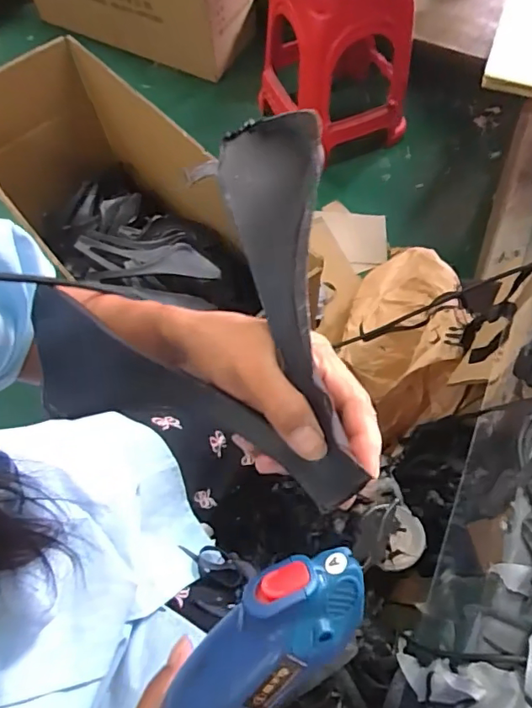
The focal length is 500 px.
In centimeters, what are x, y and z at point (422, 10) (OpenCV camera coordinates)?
(55.4, -122.1, 178.6)

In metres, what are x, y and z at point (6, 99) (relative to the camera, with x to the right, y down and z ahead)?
(-0.639, -0.627, 1.238)

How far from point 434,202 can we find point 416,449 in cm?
114.9

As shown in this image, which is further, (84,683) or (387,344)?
(387,344)

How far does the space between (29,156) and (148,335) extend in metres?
1.284

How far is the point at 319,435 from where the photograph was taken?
242 mm

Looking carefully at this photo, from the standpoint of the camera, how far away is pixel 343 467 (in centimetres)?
24.2

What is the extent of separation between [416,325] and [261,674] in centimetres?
98.4

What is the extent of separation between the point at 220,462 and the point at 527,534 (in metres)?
0.382

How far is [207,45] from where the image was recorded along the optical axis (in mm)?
1787

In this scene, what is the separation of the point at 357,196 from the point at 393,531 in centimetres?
114.1

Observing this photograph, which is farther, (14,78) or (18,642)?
(14,78)

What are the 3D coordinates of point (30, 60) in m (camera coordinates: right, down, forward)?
(-0.549, -0.686, 1.173)

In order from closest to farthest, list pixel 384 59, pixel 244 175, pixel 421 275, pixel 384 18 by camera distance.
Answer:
pixel 244 175 < pixel 421 275 < pixel 384 18 < pixel 384 59

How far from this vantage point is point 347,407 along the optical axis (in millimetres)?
253

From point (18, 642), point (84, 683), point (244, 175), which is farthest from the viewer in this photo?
point (84, 683)

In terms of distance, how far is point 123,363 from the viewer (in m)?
0.277

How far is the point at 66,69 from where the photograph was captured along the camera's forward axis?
1.193m

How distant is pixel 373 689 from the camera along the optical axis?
47.9 centimetres

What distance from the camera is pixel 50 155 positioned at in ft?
4.399

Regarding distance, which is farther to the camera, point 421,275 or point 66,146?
point 66,146

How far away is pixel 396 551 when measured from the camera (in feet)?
3.008

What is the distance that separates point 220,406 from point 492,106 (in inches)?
74.74
